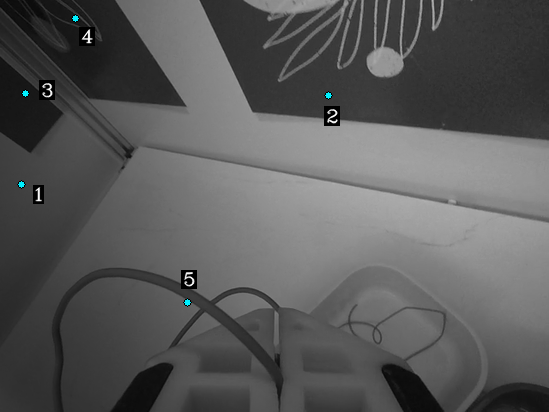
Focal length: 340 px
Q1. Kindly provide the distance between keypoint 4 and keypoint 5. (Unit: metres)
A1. 0.428

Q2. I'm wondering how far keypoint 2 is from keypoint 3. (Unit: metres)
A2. 0.537

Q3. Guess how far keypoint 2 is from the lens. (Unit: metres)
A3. 0.398

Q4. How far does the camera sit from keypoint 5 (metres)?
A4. 0.504

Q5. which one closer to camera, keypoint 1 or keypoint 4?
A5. keypoint 4

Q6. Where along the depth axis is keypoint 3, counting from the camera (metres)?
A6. 0.584

